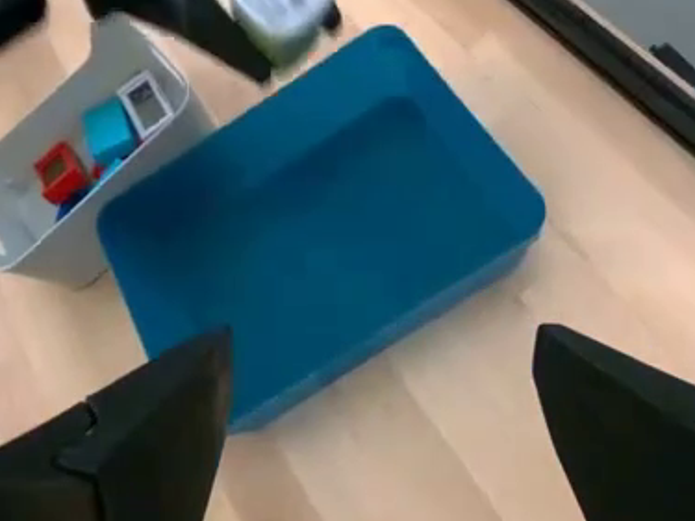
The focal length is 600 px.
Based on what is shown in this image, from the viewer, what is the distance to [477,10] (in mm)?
468

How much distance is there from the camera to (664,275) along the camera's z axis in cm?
37.0

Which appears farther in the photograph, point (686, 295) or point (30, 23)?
point (686, 295)

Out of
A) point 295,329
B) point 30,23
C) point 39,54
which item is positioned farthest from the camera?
point 39,54

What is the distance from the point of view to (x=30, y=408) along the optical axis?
45.1 cm

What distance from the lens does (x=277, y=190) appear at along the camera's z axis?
1.502 feet

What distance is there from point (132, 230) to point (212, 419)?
37.7 cm

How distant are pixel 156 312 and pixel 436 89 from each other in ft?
0.82

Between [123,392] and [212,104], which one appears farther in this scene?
[212,104]

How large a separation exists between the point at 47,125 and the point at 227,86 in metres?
0.15

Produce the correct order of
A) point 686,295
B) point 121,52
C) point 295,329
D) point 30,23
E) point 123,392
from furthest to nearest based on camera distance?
point 121,52 > point 295,329 > point 686,295 > point 30,23 > point 123,392

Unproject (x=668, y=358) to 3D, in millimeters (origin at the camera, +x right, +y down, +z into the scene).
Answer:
(187, 57, 355)

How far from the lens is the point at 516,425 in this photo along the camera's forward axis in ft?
1.19

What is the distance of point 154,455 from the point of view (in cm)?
7.0

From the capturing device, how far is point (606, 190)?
0.40m

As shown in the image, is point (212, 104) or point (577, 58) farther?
point (212, 104)

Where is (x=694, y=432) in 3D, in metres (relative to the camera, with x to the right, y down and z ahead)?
(0.039, 0.019, 0.068)

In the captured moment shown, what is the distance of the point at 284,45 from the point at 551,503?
0.939 feet

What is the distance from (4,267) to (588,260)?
0.39 m

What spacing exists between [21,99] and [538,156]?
0.48 meters

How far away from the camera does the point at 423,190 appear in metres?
0.43

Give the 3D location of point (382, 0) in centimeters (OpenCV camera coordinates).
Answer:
(2.9, -21.5, 49.4)

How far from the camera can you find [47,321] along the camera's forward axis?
0.47 m
